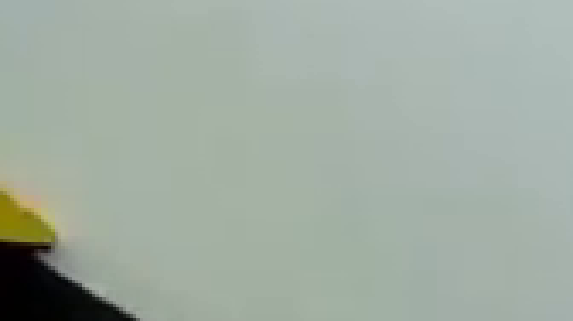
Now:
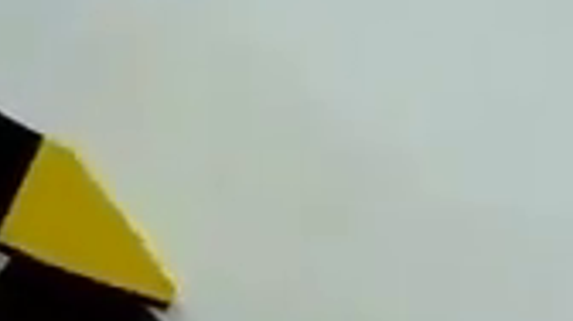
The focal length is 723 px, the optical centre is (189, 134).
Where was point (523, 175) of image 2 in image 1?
[387, 70]
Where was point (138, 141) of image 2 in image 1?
[1, 96]
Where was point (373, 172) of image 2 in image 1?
[229, 90]
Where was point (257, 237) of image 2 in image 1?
[123, 173]
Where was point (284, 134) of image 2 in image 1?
[137, 65]
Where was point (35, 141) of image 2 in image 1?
out of view
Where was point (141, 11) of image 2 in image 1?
out of view
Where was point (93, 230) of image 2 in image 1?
out of view
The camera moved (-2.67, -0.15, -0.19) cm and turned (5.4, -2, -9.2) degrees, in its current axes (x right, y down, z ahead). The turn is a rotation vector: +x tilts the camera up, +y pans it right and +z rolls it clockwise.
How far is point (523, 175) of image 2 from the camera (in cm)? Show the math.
Match in image 1: (387, 70)
Lens distortion: too large to triangulate
Depth by eye ≈ 14.6 cm
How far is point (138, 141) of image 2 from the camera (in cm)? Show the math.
Match in image 1: (1, 96)
Lens distortion: small
With the camera's turn undone = (1, 96) rotated by (-5.4, 2, 9.2) degrees = (31, 137)
Shift in x = 31 − 138 = -107 px
Pixels from centre = 31 − 189 = -158 px
Depth = (focal length × move right − pixels from centre × move ahead) ÷ shift = (723 × (-2.67) − (-158) × (-0.19)) ÷ (-107) = (-1930.41 − 30.02) ÷ (-107) = -1960.43 ÷ (-107) = 18.3 cm
